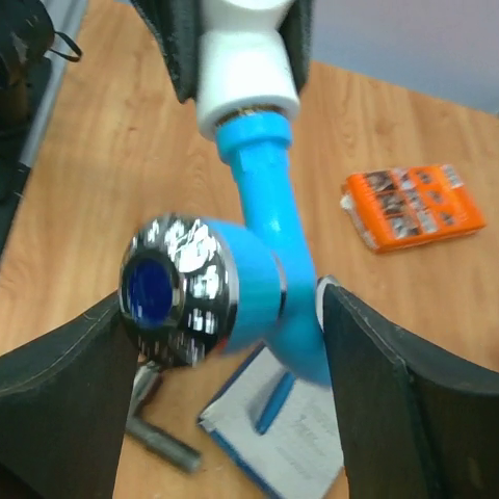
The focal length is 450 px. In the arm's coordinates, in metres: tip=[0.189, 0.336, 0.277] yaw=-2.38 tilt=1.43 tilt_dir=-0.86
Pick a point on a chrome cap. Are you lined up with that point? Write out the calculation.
Chrome cap: pixel (177, 286)
Where the gripper would land if it went straight down: (215, 300)
Error right in the image ≈ -0.020 m
Error up in the image ≈ -0.014 m (as if seen from straight overhead; perspective puts the point's pixel above the landing spot)
Image right, in the arm's axes = (cos(yaw), sin(yaw)) = (cos(-2.38), sin(-2.38)) = (-0.724, -0.690)
Image up, in the arm's axes = (-sin(yaw), cos(yaw)) = (0.690, -0.724)
Move = error right × image right + error up × image up = -0.020 × (-0.724, -0.690) + (-0.014) × (0.690, -0.724) = (0.005, 0.024) m
Goal = tip + move = (0.189, 0.336) + (0.005, 0.024) = (0.194, 0.360) m
Length of the move = √(0.005² + 0.024²) = 0.025 m
Lined up (within 0.02 m)? 0.025 ≥ 0.02, so no
